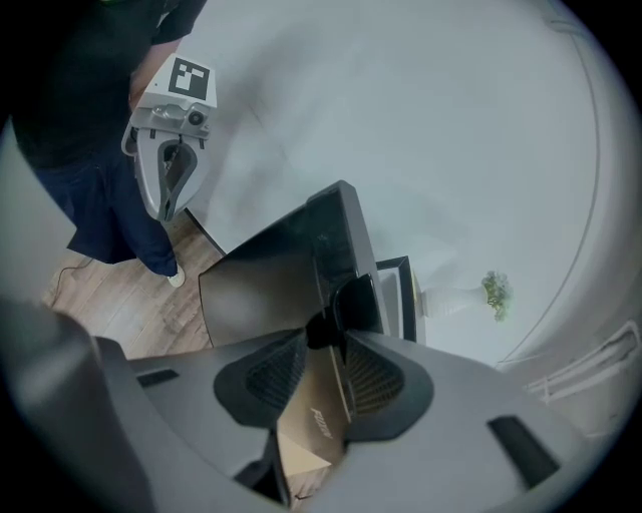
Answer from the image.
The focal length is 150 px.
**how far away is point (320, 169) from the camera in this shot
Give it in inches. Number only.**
18.2

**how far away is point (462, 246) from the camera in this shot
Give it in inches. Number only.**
17.7

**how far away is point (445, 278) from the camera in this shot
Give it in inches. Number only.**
22.0

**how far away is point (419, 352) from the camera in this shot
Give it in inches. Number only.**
2.4

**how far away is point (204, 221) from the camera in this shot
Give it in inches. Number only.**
34.8

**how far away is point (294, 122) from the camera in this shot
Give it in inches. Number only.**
14.9

